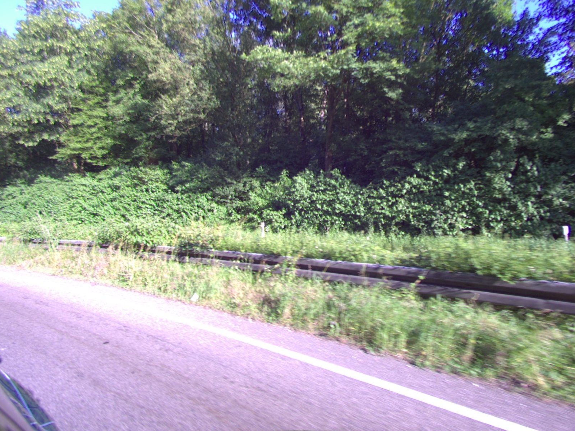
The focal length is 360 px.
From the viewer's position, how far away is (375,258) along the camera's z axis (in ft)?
16.1

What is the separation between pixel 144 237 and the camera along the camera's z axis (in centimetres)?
846

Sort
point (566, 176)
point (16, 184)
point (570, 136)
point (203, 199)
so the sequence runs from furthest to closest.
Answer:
point (16, 184)
point (203, 199)
point (570, 136)
point (566, 176)

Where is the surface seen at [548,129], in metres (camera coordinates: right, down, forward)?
(10.40, -3.33, 13.82)

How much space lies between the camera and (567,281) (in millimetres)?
3257

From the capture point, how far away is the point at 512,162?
1347 cm

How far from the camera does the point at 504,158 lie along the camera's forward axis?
13.0 metres

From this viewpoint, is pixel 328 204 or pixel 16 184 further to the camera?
pixel 16 184

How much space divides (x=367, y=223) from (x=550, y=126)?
849 cm

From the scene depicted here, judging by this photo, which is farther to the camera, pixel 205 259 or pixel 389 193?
pixel 389 193

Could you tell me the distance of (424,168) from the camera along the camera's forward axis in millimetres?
15321

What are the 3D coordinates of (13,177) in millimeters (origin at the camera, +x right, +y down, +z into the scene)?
(-31745, -4331, 42981)

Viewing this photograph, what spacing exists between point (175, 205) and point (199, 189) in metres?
2.35

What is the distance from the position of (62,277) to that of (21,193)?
39644mm

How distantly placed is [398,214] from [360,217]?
2.07 metres

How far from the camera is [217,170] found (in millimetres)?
25373

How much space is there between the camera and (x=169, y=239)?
28.0 feet

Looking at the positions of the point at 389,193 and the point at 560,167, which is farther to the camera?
the point at 389,193

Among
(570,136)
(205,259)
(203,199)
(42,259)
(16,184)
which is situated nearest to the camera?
(205,259)

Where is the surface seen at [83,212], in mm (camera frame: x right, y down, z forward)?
(-17094, -242, 30842)

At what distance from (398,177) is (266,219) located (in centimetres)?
885

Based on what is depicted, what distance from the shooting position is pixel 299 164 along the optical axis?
25490 millimetres

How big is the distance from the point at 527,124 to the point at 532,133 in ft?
1.75
